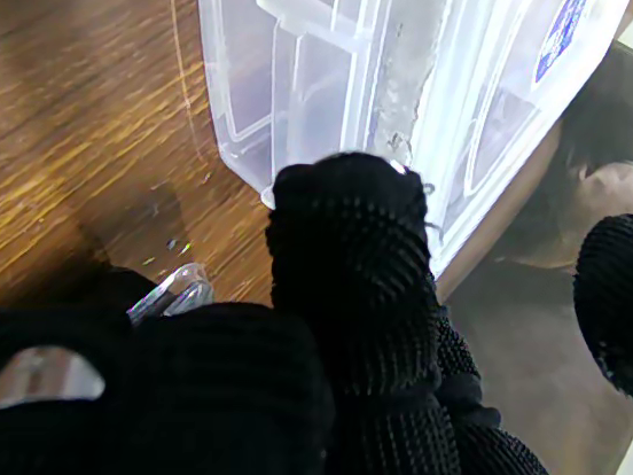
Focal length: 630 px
Along the viewing direction, how far away is the point at (229, 22)? Roughly is fine.
Approximately 17 centimetres

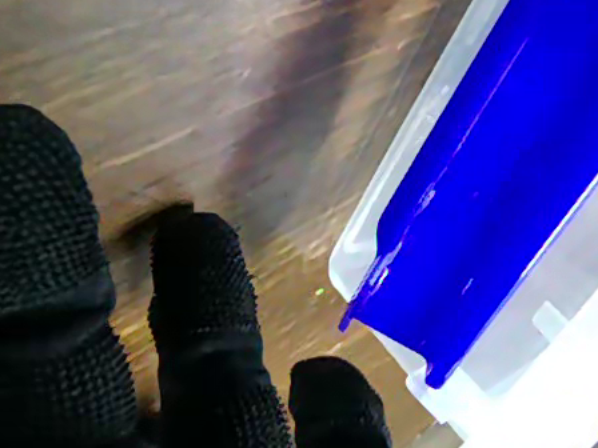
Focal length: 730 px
Along the viewing direction, how far away is the point at (15, 251)? Roughly is fine.
Approximately 8 centimetres

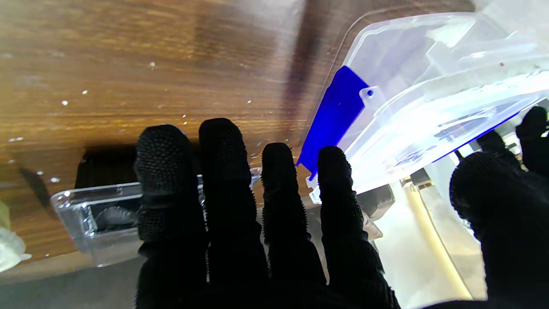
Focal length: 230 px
Along the viewing direction, how far away is the point at (130, 284)? Roughly is fine.
Approximately 39 centimetres

